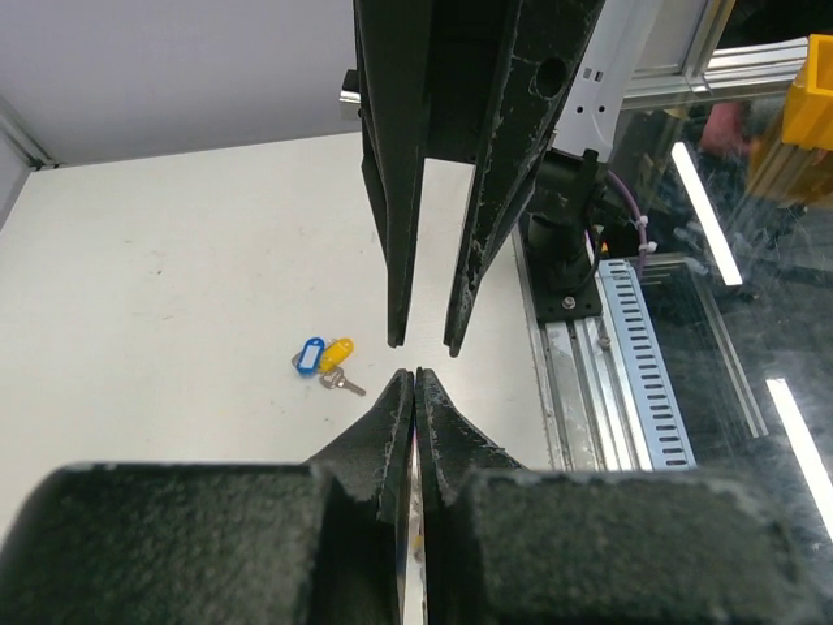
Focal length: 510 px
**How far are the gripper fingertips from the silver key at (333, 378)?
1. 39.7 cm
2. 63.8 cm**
1

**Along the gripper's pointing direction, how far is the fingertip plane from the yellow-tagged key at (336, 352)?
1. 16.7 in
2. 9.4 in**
2

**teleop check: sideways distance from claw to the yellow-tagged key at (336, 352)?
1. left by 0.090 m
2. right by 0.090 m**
1

